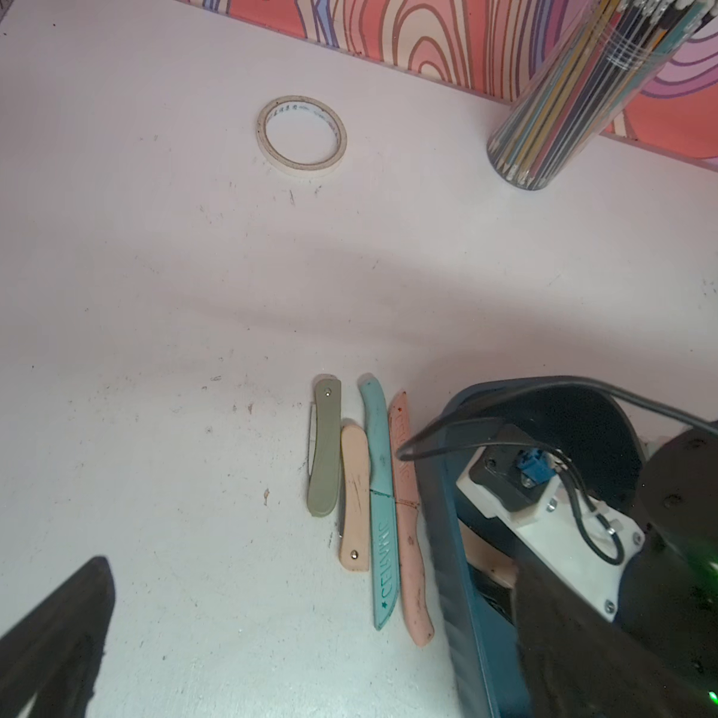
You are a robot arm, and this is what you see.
In the real world, how wide is the tape roll?
Answer: approximately 92 mm
please estimate depth for the tape roll
Answer: approximately 413 mm
